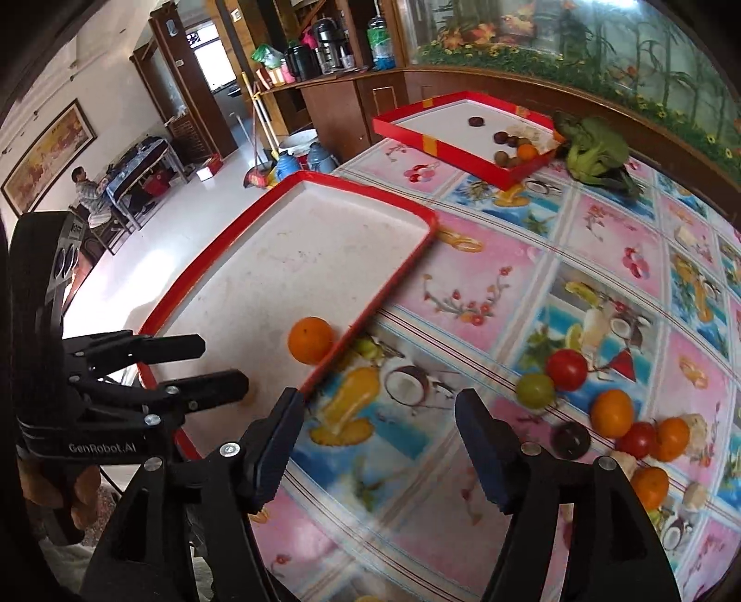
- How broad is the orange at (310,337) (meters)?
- 0.032 meters wide.
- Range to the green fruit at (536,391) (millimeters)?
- It's 160 millimeters away.
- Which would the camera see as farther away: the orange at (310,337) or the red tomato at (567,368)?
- The orange is further away.
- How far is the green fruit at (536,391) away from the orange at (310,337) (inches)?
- Roughly 6.3 inches in a straight line.
